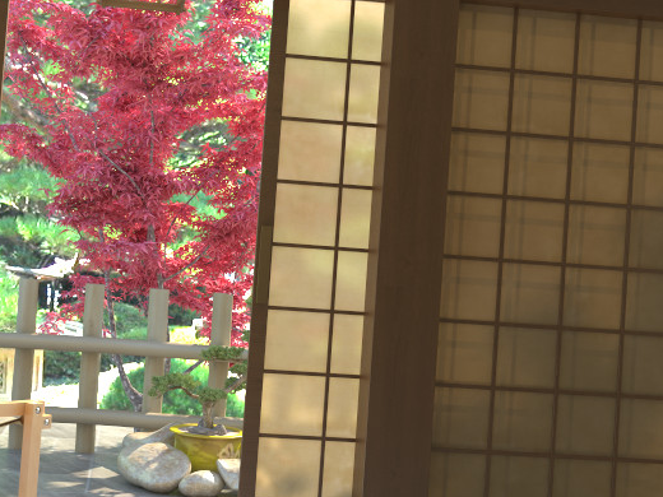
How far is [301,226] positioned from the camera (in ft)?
14.7

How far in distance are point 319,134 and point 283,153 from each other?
163 mm

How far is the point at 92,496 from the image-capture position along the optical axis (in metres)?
5.71

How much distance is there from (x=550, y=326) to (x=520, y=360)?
0.17 m

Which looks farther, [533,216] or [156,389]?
[156,389]

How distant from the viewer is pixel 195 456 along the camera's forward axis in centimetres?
623

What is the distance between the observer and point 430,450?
4.36 metres

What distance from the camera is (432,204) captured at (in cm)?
436

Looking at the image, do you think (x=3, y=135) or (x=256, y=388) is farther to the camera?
(x=3, y=135)

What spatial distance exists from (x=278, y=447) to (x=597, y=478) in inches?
49.6

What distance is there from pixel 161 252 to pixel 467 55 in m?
4.49

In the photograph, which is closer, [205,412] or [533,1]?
[533,1]

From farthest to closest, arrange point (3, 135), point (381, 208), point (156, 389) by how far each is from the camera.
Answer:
1. point (3, 135)
2. point (156, 389)
3. point (381, 208)

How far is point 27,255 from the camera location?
10.2 m

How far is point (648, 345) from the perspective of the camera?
4.61m

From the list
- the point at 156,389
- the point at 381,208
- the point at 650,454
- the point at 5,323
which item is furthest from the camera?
the point at 5,323

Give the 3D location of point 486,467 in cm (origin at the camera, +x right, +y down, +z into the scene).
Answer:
(60, 85, 449)

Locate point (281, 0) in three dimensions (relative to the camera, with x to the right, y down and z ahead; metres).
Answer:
(-0.20, -0.98, 4.45)

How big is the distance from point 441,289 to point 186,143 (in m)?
6.46

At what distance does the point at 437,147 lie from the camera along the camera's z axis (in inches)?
172

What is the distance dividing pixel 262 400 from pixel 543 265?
123cm

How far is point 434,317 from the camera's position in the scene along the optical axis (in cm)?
436

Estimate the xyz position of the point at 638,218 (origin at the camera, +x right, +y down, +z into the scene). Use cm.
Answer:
(122, -12, 460)
